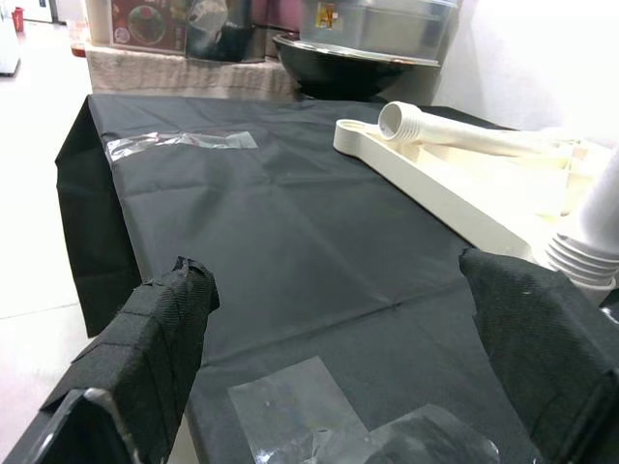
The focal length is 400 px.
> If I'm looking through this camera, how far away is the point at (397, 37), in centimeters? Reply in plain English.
The estimated depth of the point at (397, 37) from the camera is 88.7cm.
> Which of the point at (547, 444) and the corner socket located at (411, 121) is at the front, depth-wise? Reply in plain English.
Comparing the point at (547, 444) with the corner socket located at (411, 121), the nearer to the camera is the point at (547, 444).
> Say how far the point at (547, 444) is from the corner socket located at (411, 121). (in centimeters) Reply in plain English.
The point at (547, 444) and the corner socket located at (411, 121) sit about 43.7cm from each other.
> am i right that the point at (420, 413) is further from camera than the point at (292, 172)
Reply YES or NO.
NO.
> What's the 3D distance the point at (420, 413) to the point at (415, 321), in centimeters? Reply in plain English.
Straight-line distance, the point at (420, 413) to the point at (415, 321): 7.0cm.
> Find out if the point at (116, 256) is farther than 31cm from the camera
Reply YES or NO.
YES.
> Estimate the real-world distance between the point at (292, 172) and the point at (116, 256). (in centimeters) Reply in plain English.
The 3D distance between the point at (292, 172) and the point at (116, 256) comes to 49.4cm.
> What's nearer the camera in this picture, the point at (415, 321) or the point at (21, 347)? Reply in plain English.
Checking the point at (415, 321) against the point at (21, 347), the one with less depth is the point at (415, 321).
